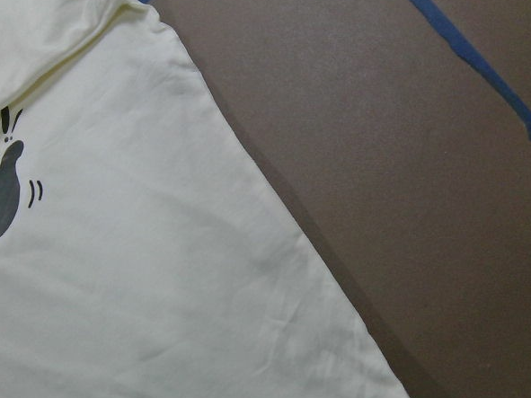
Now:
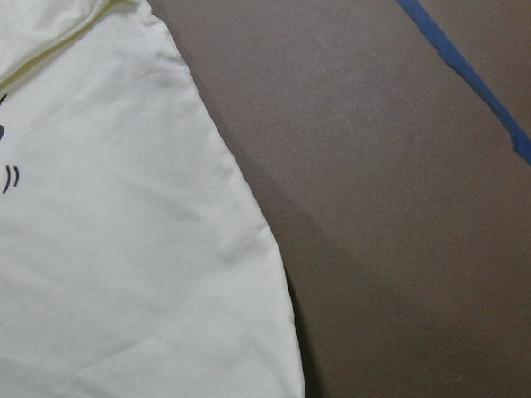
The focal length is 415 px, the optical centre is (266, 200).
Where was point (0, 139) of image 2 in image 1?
[20, 154]
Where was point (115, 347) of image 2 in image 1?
[151, 350]
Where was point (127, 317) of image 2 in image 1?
[160, 321]
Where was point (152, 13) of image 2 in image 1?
[160, 20]
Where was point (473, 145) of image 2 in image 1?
[489, 135]
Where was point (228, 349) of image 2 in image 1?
[262, 347]
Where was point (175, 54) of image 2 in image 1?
[187, 61]
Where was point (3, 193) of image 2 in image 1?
[28, 207]
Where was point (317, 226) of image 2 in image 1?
[340, 224]
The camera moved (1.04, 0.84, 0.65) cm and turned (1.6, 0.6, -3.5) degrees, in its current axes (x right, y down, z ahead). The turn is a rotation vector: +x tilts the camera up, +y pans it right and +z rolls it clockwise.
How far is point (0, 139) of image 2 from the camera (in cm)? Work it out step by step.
Same point in image 1: (20, 154)
Lens distortion: small
Without the rotation = (20, 154) rotated by (-1.6, -0.6, 3.5) degrees = (18, 150)
Shift in x = 18 − 0 = 18 px
Pixels from centre = 18 − 266 = -248 px
Depth = (focal length × move right − pixels from centre × move ahead) / shift = (415 × 1.04 − (-248) × 0.65) / 18 = (431.6 − (-161.2)) / 18 = 592.8 / 18 = 32.9 cm
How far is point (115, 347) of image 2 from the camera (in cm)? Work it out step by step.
Same point in image 1: (151, 350)
Lens distortion: small
Without the rotation = (151, 350) rotated by (-1.6, -0.6, 3.5) degrees = (136, 356)
Shift in x = 136 − 115 = 21 px
Pixels from centre = 136 − 266 = -130 px
Depth = (focal length × move right − pixels from centre × move ahead) / shift = (415 × 1.04 − (-130) × 0.65) / 21 = (431.6 − (-84.5)) / 21 = 516.1 / 21 = 24.6 cm
